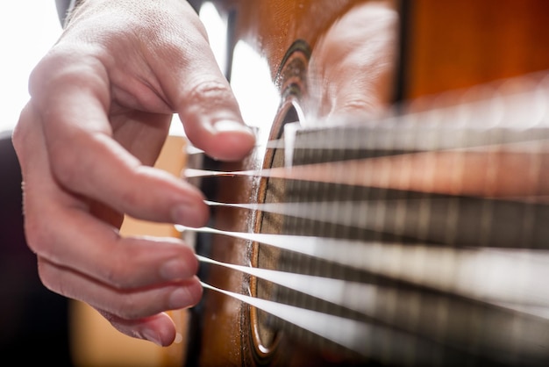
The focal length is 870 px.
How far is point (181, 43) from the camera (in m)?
0.26
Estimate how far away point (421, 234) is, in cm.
21.4
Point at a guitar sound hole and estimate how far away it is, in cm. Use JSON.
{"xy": [266, 251], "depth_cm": 29.8}
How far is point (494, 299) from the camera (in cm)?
19.4
